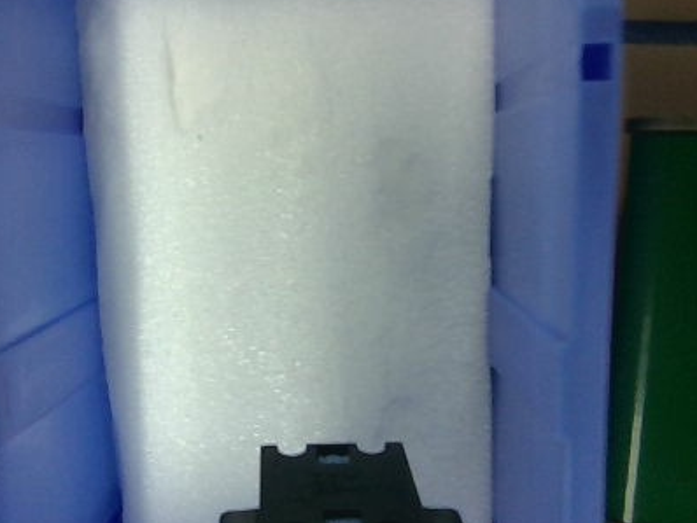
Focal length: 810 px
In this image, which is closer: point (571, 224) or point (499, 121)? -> point (571, 224)
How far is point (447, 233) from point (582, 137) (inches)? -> 5
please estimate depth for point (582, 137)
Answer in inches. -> 10
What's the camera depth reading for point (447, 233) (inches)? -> 14
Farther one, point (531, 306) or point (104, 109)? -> point (104, 109)
